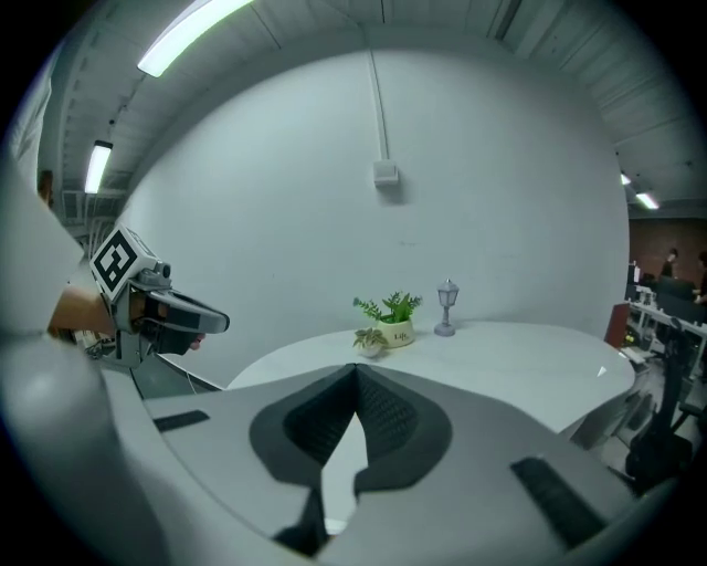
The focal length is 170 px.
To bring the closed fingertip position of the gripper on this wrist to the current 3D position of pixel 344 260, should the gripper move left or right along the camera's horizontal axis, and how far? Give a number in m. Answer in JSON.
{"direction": "left", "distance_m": 0.043}

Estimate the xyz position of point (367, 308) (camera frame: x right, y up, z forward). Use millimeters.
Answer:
(35, -84, 546)

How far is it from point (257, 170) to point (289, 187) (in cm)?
23.9

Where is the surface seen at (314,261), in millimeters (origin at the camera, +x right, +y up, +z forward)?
(-178, 93, 691)

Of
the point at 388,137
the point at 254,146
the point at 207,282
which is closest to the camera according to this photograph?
the point at 388,137

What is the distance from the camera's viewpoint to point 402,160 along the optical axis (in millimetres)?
562

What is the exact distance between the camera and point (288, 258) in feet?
2.33

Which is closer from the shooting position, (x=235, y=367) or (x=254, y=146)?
(x=254, y=146)

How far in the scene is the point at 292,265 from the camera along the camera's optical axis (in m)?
0.71

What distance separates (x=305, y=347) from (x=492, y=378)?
54.6cm

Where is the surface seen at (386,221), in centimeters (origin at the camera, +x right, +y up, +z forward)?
(11.3, 23.7, 61.5)

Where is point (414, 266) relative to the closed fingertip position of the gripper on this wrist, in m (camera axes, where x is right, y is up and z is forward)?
(0.231, 0.116, 0.518)

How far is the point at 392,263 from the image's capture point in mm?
636

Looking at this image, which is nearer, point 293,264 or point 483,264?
point 483,264

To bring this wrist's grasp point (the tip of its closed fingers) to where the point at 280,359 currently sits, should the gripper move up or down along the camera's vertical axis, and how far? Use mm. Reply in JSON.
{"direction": "down", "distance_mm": 180}

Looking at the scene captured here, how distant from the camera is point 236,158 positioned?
68.6 centimetres

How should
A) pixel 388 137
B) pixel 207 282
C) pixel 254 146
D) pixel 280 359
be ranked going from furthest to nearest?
pixel 207 282 → pixel 254 146 → pixel 388 137 → pixel 280 359

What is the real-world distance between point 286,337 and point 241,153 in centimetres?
103.7

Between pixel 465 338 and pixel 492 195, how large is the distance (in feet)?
1.88

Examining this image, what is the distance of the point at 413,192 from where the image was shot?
0.58 metres

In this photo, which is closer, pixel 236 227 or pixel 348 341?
pixel 348 341

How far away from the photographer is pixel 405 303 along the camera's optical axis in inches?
19.40

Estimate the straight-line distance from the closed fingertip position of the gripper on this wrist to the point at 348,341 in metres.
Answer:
0.48

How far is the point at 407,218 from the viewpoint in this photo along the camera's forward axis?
23.60 inches

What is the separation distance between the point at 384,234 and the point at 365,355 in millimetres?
434

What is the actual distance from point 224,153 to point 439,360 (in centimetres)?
145.2

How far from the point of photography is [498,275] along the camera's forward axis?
568 millimetres
